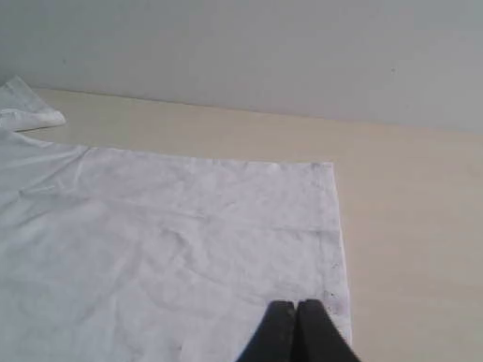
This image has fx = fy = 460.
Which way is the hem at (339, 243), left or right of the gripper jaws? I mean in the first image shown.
right
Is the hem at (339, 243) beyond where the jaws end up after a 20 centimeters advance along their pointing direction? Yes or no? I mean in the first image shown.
yes
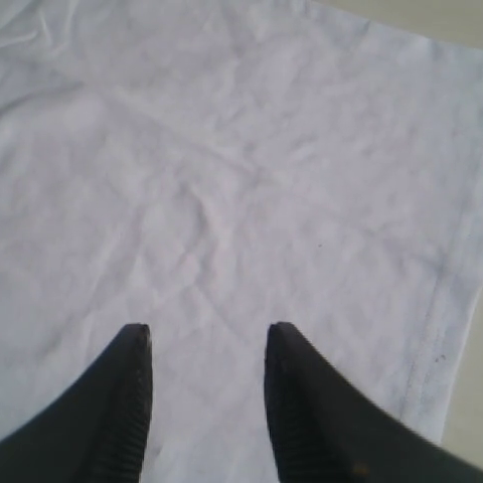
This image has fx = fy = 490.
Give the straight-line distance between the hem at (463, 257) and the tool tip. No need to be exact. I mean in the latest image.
20 centimeters
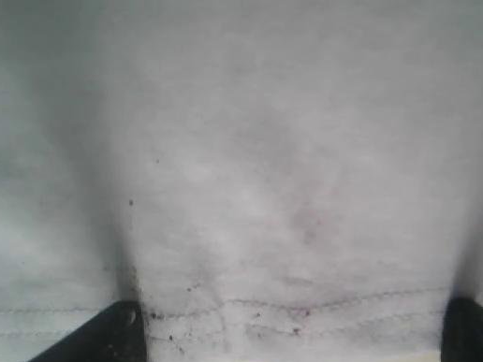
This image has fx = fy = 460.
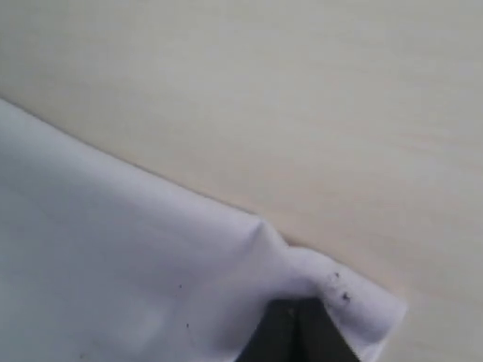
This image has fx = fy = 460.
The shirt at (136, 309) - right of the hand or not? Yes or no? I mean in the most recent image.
no
